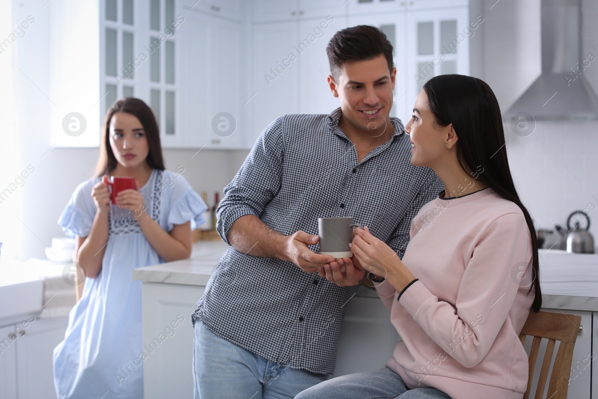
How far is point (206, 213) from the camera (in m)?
3.686
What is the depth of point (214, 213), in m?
3.771
